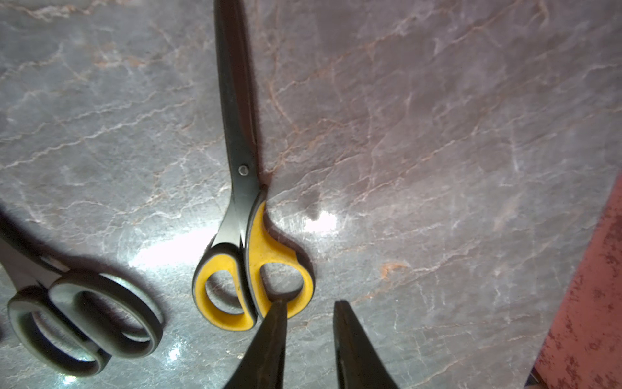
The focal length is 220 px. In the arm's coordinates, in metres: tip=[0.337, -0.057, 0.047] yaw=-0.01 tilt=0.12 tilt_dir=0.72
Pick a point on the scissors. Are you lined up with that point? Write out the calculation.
Scissors: at (243, 247)
Going straight down, the gripper lands at: (303, 261)
Gap right in the image ≈ -0.033 m
Gap up in the image ≈ 0.012 m
Image right, in the arm's axes = (cos(yaw), sin(yaw)) = (cos(-0.01), sin(-0.01)) = (1.000, -0.010)
Image up, in the arm's axes = (-sin(yaw), cos(yaw)) = (0.010, 1.000)
Move = gap right × image right + gap up × image up = -0.033 × (1.000, -0.010) + 0.012 × (0.010, 1.000) = (-0.033, 0.012) m
Target = tip + move = (0.337, -0.057) + (-0.033, 0.012) = (0.304, -0.045) m
Distance to move = √((-0.033)² + 0.012²) = 0.035 m
Lined up (within 0.02 m)? 0.035 ≥ 0.02, so no
